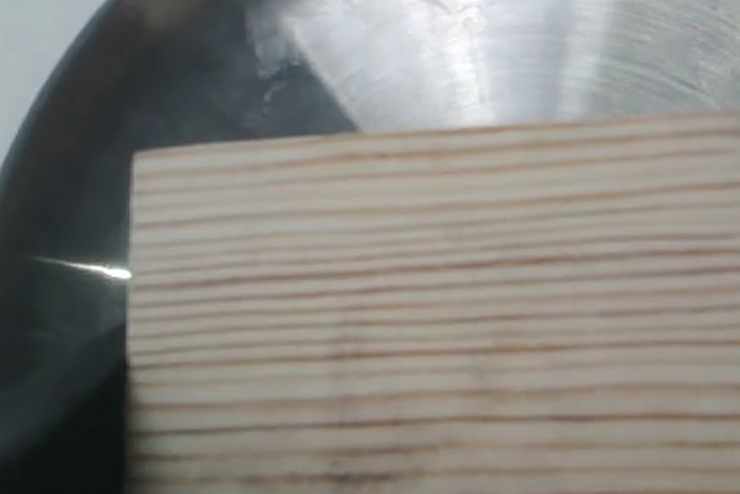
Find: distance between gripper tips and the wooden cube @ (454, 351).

4.1 cm

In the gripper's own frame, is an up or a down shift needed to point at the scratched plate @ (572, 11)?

up

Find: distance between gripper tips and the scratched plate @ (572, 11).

9.4 cm

